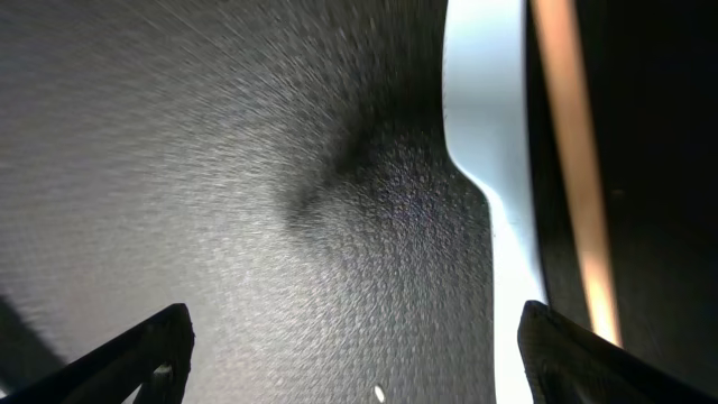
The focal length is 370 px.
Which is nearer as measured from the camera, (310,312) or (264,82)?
(264,82)

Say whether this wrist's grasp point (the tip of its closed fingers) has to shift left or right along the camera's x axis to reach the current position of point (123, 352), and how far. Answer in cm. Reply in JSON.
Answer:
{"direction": "left", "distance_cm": 4.3}

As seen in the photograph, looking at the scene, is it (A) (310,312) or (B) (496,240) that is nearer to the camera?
(B) (496,240)

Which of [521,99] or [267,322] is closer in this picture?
[521,99]

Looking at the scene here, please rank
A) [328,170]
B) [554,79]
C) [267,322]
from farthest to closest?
[267,322]
[328,170]
[554,79]

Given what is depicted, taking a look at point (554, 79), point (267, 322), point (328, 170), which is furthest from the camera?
point (267, 322)

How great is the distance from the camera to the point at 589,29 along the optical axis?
9.4cm

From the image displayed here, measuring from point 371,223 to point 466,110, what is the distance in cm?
4.6

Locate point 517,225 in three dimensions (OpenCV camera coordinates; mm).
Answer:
(50, 8, 111)

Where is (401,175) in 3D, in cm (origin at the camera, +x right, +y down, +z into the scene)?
(1.4, -0.8, 11.5)

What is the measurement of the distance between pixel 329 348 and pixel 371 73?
0.10 meters

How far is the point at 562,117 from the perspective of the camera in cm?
9.9

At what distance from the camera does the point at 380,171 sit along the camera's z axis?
11.5 cm

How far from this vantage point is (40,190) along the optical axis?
0.14m

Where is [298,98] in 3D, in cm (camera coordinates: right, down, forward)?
(-1.7, -3.1, 11.2)

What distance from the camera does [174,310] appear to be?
3.42 inches

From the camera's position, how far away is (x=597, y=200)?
0.11 meters

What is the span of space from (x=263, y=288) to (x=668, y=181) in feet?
0.44

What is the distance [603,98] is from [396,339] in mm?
101

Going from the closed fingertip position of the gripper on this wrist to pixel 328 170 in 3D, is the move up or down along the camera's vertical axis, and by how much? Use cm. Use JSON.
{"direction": "up", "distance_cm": 4.5}

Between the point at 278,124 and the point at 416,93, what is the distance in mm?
44

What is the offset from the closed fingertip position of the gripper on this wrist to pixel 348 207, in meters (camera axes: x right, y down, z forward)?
(-0.002, -0.033, 0.026)

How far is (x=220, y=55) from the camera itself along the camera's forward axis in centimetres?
11.2

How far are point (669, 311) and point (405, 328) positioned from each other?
8.4cm

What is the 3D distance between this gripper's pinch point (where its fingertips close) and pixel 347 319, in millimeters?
40

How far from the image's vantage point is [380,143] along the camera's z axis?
112mm

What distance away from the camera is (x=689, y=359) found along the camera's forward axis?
0.12 metres
